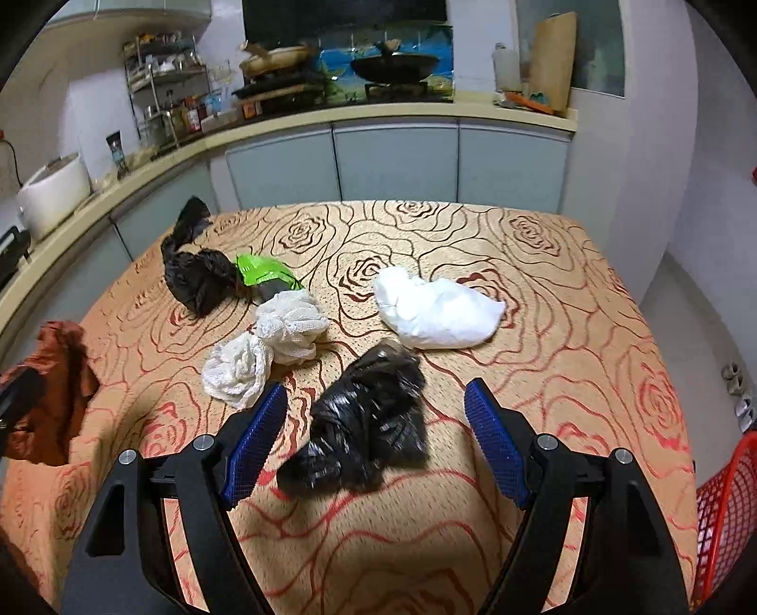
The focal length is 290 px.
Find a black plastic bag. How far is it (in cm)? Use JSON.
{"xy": [366, 426], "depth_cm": 12.1}
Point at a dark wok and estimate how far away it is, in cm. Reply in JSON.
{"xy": [398, 67], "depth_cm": 68.3}
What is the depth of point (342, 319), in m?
0.212
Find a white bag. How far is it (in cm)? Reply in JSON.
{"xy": [443, 312], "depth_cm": 16.9}
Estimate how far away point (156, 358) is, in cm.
19.5
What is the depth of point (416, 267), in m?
0.251
